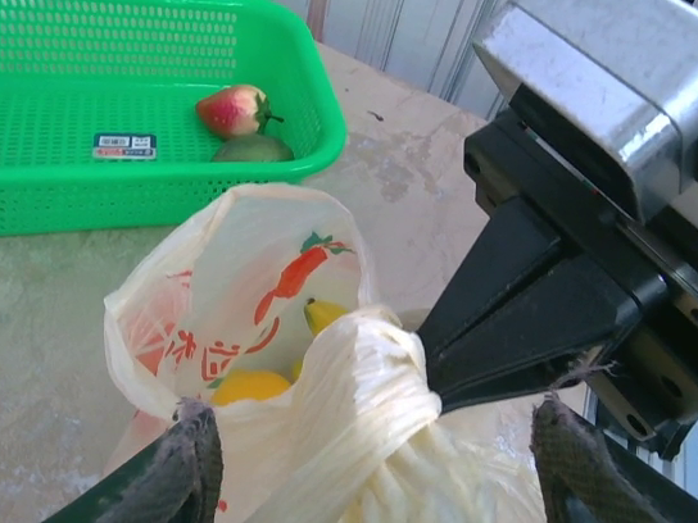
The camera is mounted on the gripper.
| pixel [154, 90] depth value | 21 inches |
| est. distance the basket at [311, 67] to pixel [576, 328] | 16 inches |
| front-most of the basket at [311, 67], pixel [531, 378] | pixel [531, 378] |
